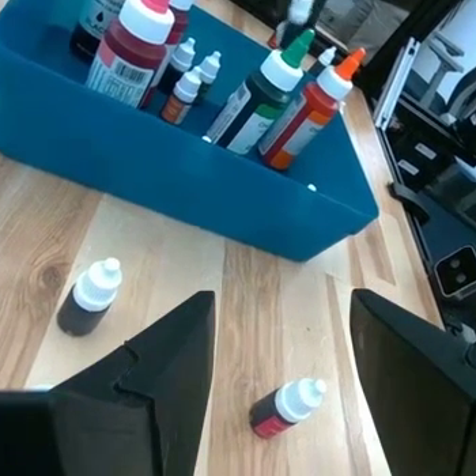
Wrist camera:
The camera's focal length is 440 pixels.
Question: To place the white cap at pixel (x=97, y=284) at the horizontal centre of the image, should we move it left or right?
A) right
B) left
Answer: A

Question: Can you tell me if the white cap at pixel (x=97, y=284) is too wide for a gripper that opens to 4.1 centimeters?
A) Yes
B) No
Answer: B

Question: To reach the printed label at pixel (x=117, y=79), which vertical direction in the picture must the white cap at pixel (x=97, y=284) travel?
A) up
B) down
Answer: A

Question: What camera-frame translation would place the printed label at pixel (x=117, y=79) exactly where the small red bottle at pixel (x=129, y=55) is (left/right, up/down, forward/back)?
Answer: right by 0.9 centimeters / up by 1.1 centimeters / back by 0.7 centimeters

